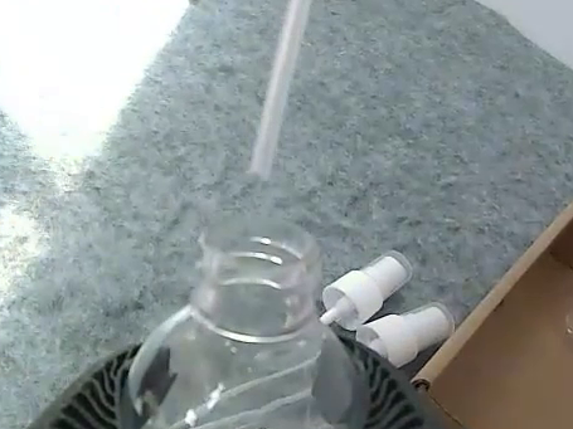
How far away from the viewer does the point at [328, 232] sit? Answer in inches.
12.8 inches
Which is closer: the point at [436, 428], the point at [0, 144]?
The point at [436, 428]
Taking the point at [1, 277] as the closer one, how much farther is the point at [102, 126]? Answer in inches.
2.6 inches
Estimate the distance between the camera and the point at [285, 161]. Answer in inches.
13.8 inches
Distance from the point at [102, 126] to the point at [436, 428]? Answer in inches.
11.2 inches
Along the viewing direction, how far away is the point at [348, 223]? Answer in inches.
13.1 inches
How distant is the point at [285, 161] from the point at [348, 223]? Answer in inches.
2.2 inches
